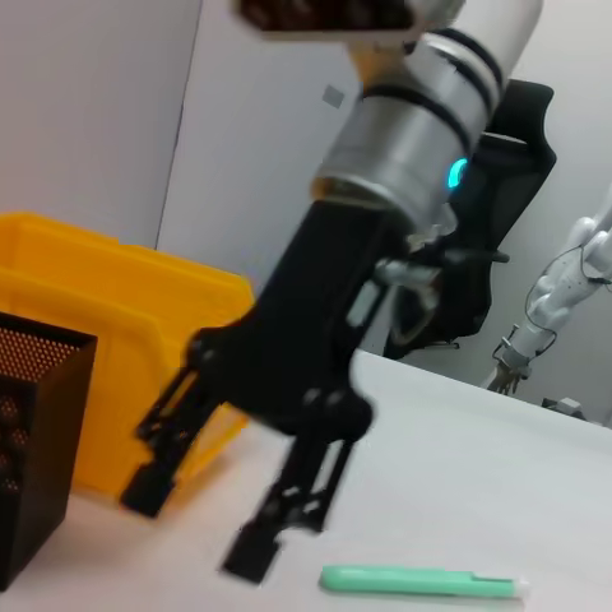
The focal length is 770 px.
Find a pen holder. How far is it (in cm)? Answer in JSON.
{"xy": [29, 462], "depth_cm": 35.1}
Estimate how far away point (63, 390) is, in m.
0.37
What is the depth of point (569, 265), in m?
1.97
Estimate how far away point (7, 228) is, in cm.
55.7
